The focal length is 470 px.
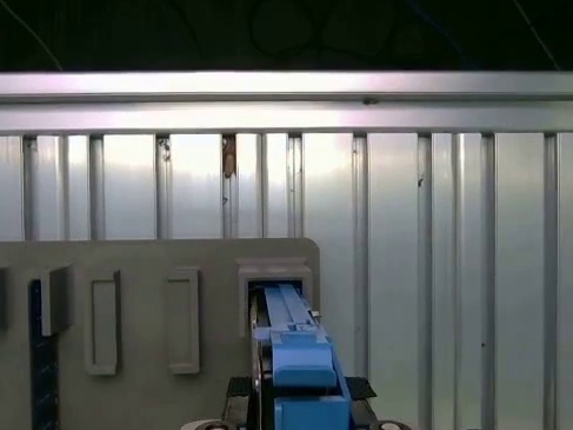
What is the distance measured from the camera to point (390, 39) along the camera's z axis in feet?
3.65

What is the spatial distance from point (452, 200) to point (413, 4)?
97.8 centimetres

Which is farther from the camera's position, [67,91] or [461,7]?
[461,7]

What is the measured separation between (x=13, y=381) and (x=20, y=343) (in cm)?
2.3

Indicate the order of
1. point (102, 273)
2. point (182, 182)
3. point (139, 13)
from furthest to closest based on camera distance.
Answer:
point (139, 13) > point (182, 182) > point (102, 273)

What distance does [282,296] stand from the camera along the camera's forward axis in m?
0.21

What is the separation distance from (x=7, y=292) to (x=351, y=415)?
225mm

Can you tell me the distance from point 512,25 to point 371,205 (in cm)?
107.6

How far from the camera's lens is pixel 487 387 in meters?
0.30

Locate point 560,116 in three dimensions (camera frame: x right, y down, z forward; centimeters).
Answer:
(17.0, -6.2, 29.4)

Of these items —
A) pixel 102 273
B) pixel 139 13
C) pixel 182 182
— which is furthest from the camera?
pixel 139 13

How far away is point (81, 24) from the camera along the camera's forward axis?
107.3cm

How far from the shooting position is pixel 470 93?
0.29m

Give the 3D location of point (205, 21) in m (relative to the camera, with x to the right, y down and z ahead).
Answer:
(-0.190, -0.453, 1.085)

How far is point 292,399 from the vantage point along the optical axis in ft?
0.41

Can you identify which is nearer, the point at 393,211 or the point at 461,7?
the point at 393,211

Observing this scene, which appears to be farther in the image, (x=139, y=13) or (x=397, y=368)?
(x=139, y=13)

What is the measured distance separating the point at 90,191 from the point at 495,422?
0.29m

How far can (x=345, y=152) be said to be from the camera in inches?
11.32

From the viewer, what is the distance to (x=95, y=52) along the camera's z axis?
1076 mm

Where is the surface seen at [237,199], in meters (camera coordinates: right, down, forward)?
(-0.030, -0.009, 0.284)

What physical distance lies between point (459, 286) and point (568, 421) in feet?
0.37

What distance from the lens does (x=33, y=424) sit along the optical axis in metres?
0.24
